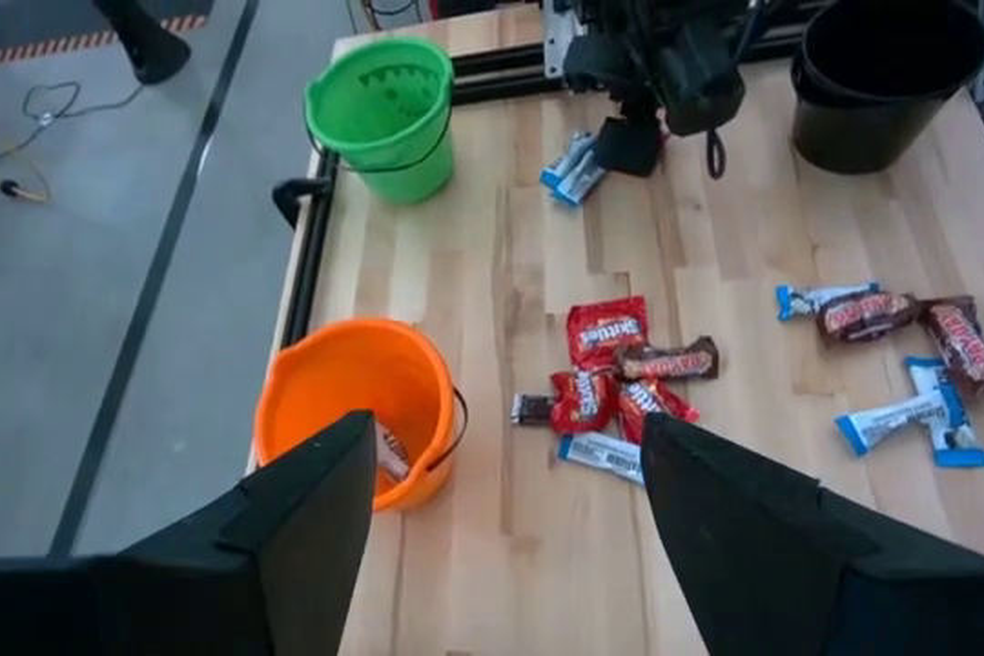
**distance from camera to the red packet at (x=604, y=325)?**
Measured from the camera, the red packet at (x=604, y=325) is 590 mm away.

**I'd like to know the width of the red packet at (x=604, y=325).**
The red packet at (x=604, y=325) has a width of 74 mm.

**Calculate the distance from the orange bucket at (x=365, y=365) to the red packet at (x=604, y=325).**
The orange bucket at (x=365, y=365) and the red packet at (x=604, y=325) sit about 238 mm from each other.

